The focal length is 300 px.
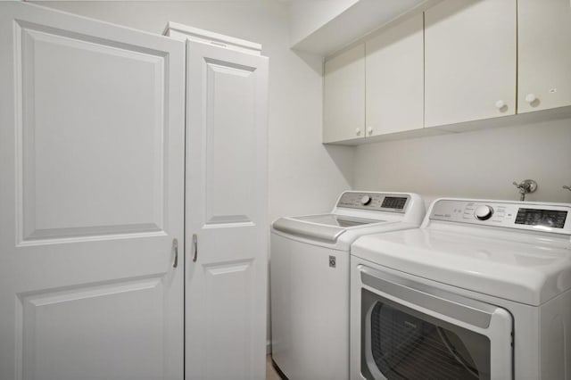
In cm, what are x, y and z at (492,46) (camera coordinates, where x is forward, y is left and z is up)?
(138, -95, 65)

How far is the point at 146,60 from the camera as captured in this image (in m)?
1.25

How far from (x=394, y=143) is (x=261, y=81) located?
117cm

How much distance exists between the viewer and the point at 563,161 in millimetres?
1440

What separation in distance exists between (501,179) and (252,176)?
4.44 ft

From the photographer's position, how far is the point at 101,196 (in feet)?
3.83

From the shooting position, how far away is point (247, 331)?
149cm

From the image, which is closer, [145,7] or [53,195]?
[53,195]

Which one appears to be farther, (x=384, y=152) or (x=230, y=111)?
(x=384, y=152)

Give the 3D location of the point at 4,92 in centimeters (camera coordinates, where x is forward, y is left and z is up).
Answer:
(101, 94, 33)

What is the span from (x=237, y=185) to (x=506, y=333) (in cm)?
112

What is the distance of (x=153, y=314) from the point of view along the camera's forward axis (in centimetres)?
127

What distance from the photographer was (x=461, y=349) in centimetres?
100

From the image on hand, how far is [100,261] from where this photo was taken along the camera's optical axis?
117 centimetres

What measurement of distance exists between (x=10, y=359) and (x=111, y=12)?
1.68 meters

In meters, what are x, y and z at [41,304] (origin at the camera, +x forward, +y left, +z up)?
(1.09, 0.88, -0.41)

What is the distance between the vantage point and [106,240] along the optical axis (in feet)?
3.85

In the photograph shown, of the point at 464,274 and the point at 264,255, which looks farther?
the point at 264,255

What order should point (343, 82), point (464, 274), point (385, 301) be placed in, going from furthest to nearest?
1. point (343, 82)
2. point (385, 301)
3. point (464, 274)

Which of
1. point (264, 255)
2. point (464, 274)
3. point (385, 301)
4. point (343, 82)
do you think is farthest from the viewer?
point (343, 82)

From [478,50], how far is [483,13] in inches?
6.4

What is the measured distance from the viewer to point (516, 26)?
1.31 m

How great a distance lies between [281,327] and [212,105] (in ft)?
4.52
